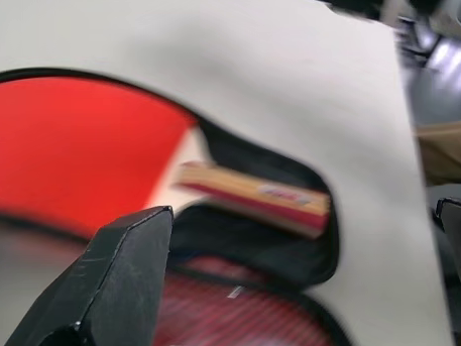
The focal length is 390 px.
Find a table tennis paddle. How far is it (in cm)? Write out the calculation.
Position in the image: (191, 180)
Opposite edges: (168, 164), (304, 236)
Size in pixels = sqrt((304 - 168)^2 + (236 - 164)^2) = 154 px
Physical size: about 10.0 cm
Distance from the camera = focal length * physical size / size in pixels = 390 * 10.0 / 154 = 25.3 cm
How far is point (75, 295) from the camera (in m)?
0.06
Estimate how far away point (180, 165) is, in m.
0.26
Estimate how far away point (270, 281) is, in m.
0.22
